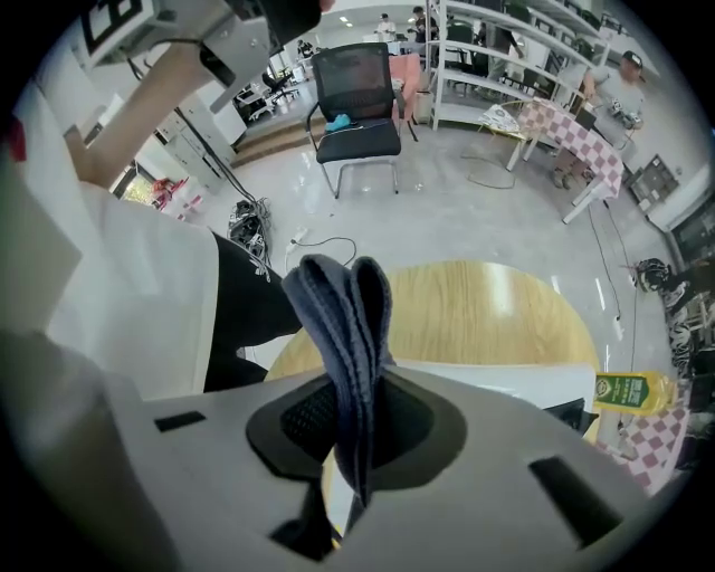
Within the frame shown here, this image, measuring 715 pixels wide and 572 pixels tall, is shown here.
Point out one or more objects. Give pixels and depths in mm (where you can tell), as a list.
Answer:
- cloth (341, 325)
- bottle (625, 392)
- table (480, 307): 189 mm

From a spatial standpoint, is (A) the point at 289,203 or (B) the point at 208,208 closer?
(A) the point at 289,203

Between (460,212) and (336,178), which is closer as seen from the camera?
(460,212)

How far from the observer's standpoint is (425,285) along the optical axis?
21.2 cm

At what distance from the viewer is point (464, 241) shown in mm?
977

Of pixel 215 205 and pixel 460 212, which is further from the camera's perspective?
pixel 215 205

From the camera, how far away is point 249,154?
1747mm

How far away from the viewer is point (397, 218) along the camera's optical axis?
1.11m

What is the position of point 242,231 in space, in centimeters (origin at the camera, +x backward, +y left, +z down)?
(-114.0, 91.3, -38.0)

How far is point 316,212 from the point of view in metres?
1.24

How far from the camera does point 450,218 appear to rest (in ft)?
3.44

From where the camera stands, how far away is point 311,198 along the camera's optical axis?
1313 mm

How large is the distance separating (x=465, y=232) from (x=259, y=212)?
5.130 ft

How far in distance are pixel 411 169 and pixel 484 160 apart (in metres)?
0.80

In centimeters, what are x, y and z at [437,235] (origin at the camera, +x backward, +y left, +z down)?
(-102.3, -51.2, -29.4)

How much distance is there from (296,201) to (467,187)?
143.7cm

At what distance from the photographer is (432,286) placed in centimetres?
20.9

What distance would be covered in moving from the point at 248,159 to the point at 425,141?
7.437 feet
